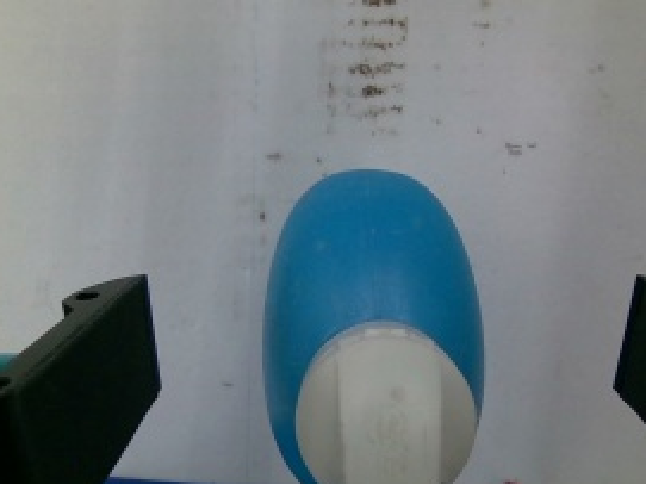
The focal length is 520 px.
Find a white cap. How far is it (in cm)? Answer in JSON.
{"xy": [387, 411], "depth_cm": 8.4}
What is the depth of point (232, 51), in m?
0.265
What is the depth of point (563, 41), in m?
0.265
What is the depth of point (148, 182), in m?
0.271
